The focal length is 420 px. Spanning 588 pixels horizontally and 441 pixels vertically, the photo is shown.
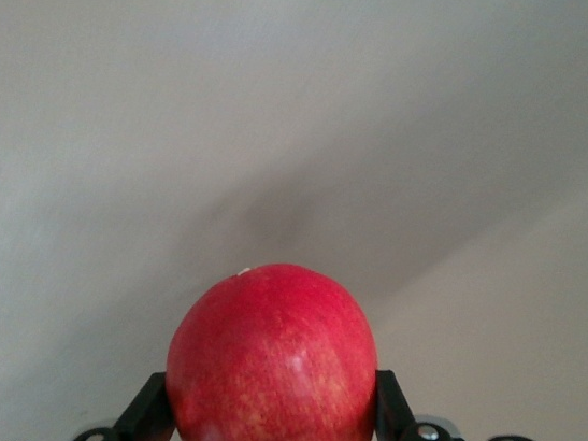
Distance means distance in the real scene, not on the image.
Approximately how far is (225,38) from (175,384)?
14.7cm

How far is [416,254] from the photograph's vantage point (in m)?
0.23

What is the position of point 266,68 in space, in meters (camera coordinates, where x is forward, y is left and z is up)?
(0.195, 0.013, 0.070)

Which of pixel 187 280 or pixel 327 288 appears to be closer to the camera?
pixel 327 288

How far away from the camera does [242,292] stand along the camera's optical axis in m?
0.13

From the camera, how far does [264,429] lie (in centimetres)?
11.3

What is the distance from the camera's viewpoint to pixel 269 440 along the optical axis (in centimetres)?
11.3

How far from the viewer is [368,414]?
0.13 metres

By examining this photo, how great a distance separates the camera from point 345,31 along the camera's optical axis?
195 millimetres

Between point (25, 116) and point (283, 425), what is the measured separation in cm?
17.3

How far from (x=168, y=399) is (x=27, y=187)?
0.410 feet

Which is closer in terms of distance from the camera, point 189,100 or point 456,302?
point 189,100

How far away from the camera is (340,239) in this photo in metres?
0.22

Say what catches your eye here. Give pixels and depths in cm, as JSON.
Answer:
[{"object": "pomegranate", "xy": [271, 377], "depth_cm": 11.5}]

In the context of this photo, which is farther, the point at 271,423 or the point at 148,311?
the point at 148,311

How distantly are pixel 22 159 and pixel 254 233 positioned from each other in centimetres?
11.3

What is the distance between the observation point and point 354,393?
124 mm

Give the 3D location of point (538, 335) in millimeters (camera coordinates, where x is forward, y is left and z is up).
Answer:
(258, -155, -73)
